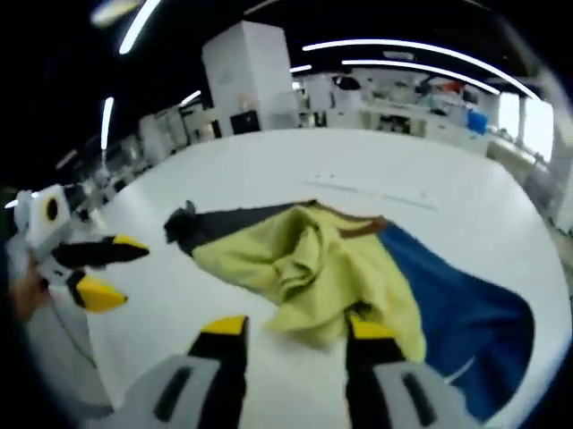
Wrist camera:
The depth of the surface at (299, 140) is 0.722 m.
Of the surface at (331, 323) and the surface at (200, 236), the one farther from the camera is the surface at (200, 236).
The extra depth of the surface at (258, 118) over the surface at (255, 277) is 2.044 m.
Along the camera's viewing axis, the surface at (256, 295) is 0.212 m out.
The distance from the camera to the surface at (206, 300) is 0.215 m.
